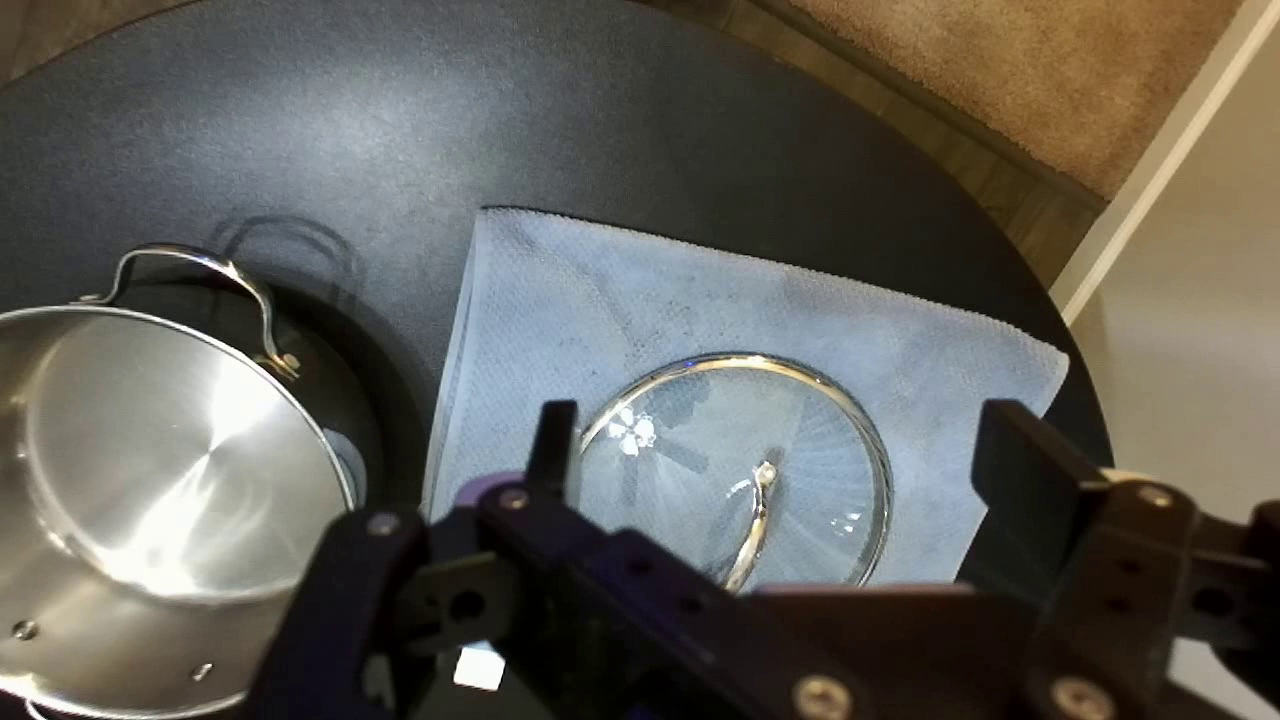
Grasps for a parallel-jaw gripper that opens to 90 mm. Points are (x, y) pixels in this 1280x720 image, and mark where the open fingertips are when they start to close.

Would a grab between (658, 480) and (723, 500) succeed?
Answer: No

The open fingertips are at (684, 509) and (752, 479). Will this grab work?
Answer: No

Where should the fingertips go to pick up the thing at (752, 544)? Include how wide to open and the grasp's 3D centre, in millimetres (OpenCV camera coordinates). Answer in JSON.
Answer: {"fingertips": [[712, 519], [782, 503]], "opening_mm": 51, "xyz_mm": [73, 106, 519]}

